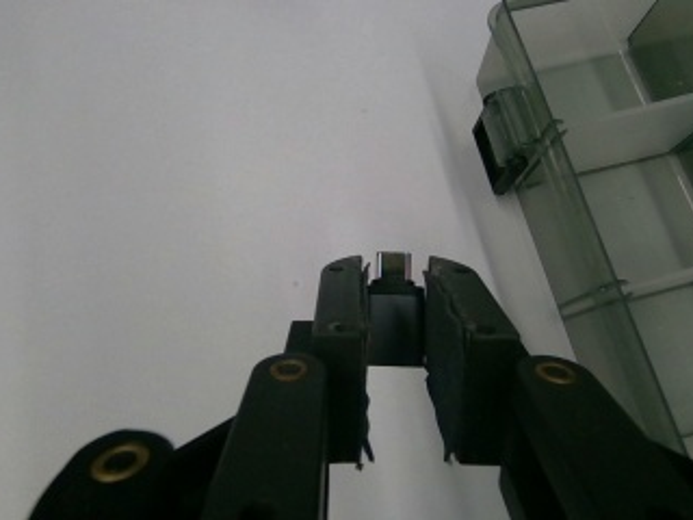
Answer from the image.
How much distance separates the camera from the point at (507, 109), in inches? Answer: About 5.7 in.
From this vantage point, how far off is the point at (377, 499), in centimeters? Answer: About 14.7 cm.
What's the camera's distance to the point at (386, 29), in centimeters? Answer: About 19.5 cm.
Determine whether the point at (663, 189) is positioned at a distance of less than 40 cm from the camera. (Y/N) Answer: Y.
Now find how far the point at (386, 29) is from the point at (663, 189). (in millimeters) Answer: About 124 mm.
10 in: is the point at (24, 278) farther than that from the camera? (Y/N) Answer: N.
